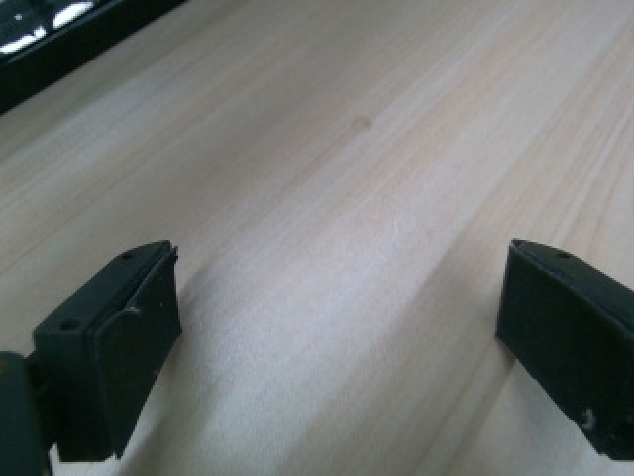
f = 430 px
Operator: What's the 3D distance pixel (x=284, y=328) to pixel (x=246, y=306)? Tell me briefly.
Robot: The segment joining pixel (x=284, y=328) and pixel (x=246, y=306) has a length of 1.1 centimetres.
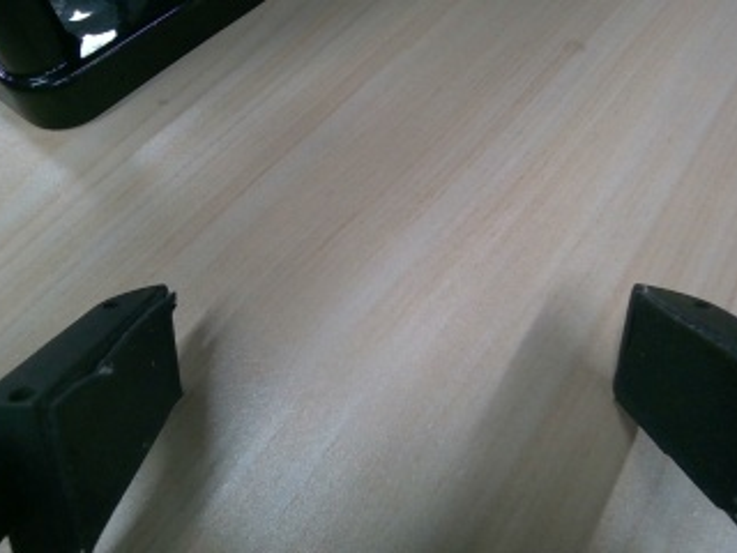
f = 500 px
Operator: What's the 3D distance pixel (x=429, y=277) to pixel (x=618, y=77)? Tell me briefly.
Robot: The segment joining pixel (x=429, y=277) and pixel (x=618, y=77) has a length of 8.7 centimetres.
